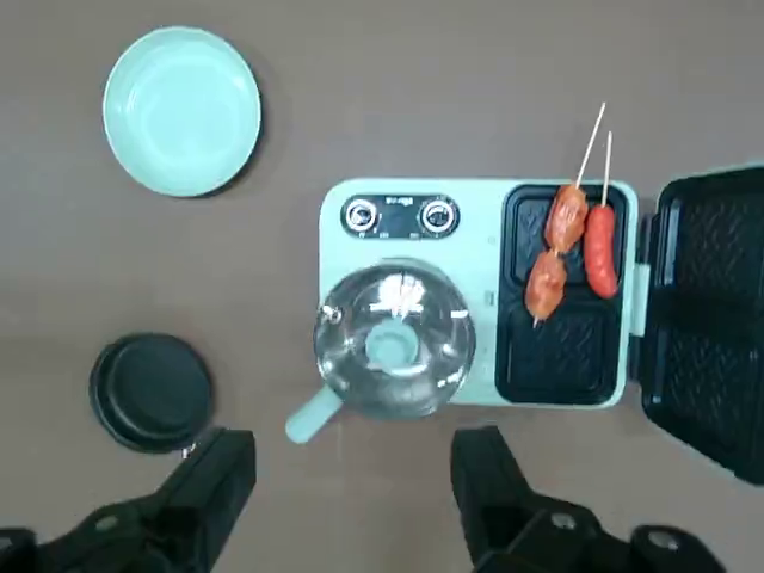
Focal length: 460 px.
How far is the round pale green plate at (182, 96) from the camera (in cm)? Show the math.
True span ≈ 19.9 cm
Opposite edges: (182, 28), (182, 196)
Span in the image = 196 - 28 = 168 px
Distance from the camera = focal length * true span / span in the image = 460 * 19.9 / 168 = 54.5 cm
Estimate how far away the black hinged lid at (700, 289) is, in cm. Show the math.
True span ≈ 25.3 cm
Opposite edges: (700, 176), (700, 451)
Span in the image = 451 - 176 = 275 px
Distance from the camera = focal length * true span / span in the image = 460 * 25.3 / 275 = 42.3 cm
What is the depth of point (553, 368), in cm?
53.1
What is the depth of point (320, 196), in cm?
57.8
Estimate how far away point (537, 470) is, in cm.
59.3
